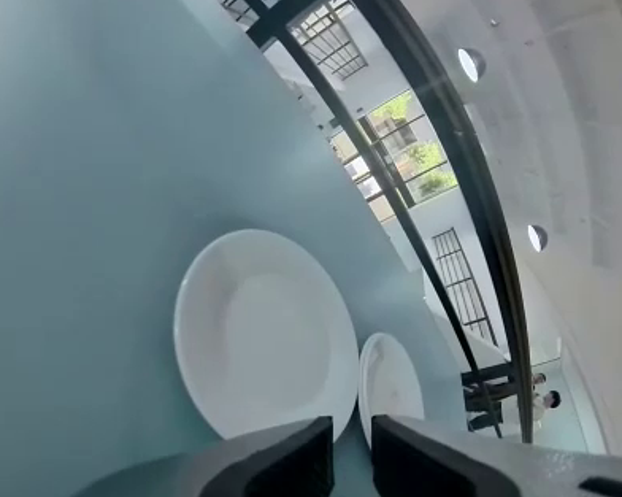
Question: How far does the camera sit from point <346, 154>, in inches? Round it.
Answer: 306 inches

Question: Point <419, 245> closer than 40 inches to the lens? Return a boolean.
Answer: true

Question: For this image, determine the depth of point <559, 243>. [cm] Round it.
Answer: 401 centimetres

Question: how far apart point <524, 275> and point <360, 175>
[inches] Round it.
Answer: 225 inches

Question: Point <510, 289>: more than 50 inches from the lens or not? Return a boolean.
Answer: false

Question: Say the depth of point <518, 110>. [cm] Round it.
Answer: 373 centimetres

